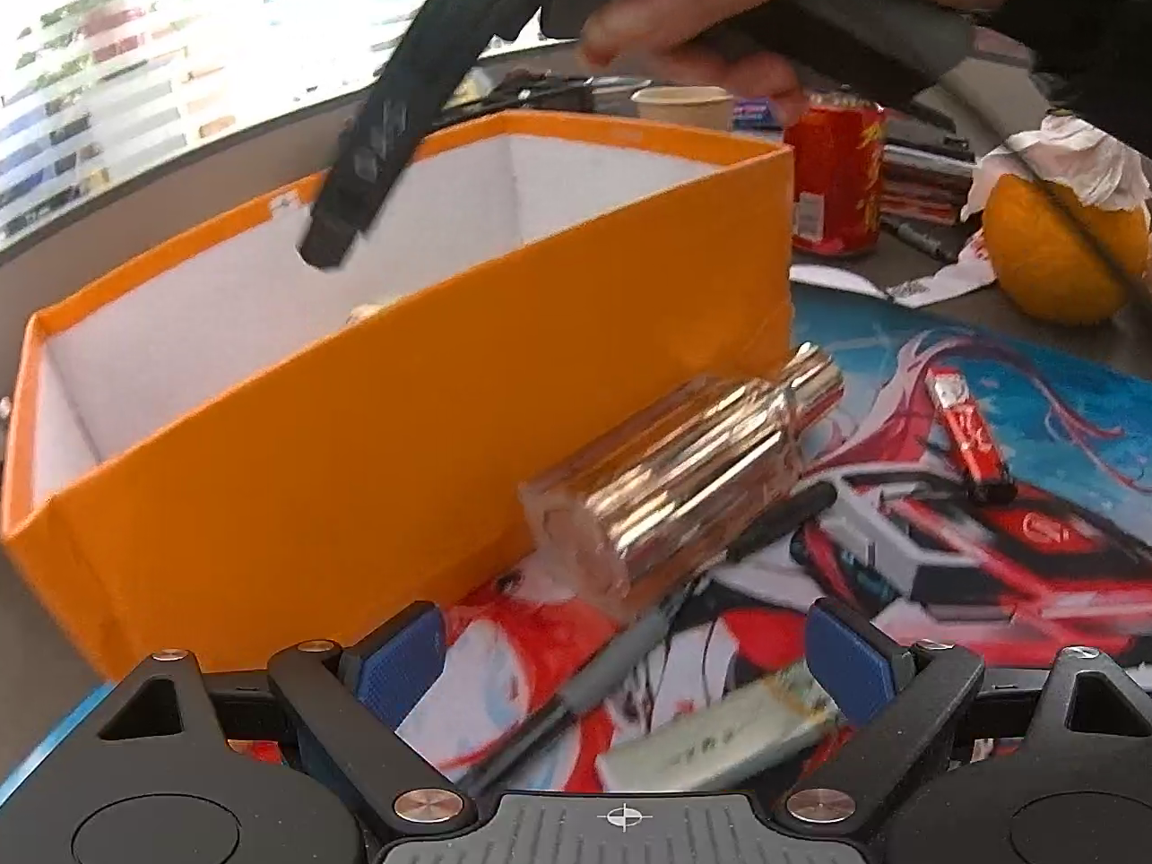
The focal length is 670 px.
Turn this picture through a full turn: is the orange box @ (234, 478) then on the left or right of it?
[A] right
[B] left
B
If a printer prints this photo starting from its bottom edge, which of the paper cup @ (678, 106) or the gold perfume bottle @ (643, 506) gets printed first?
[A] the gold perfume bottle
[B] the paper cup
A
